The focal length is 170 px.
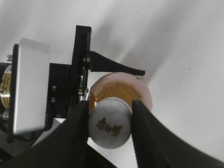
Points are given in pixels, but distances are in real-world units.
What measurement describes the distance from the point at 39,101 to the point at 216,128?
298mm

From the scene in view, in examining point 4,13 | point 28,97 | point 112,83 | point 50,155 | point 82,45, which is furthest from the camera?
point 4,13

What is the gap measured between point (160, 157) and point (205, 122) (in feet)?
0.94

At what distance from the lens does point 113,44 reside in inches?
12.74

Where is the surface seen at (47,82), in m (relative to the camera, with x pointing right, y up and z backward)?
(-0.052, -0.004, -0.137)

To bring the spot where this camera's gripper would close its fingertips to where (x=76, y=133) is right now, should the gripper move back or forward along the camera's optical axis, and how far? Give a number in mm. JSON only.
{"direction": "back", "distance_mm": 41}

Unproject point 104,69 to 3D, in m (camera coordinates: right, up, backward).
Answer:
(-0.010, 0.010, -0.214)

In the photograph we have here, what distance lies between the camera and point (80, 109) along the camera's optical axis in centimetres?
10.2

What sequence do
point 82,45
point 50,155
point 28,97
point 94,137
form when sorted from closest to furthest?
point 50,155 < point 94,137 < point 28,97 < point 82,45

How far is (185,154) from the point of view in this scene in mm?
63

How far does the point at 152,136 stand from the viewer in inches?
3.00

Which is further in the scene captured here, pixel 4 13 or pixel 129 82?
pixel 4 13

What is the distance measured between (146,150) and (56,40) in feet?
1.02

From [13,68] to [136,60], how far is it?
0.23m

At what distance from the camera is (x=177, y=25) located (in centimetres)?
30.2

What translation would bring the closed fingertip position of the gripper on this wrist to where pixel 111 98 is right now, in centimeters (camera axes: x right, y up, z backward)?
(0.0, 1.0, -0.4)

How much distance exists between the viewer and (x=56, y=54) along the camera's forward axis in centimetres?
34.4

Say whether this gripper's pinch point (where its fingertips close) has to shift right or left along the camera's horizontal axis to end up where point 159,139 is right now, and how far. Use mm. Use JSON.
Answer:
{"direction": "right", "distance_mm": 21}

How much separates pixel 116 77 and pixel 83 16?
0.688 ft

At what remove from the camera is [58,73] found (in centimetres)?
18.8

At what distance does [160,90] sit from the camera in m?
0.32

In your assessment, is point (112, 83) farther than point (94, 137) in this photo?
Yes

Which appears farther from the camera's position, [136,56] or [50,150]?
[136,56]

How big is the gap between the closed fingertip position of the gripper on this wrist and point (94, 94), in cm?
4.1

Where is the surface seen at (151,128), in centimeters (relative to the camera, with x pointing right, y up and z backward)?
(1.8, -2.4, -8.3)

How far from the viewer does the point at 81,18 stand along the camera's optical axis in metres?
0.33

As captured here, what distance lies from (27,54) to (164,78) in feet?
0.79
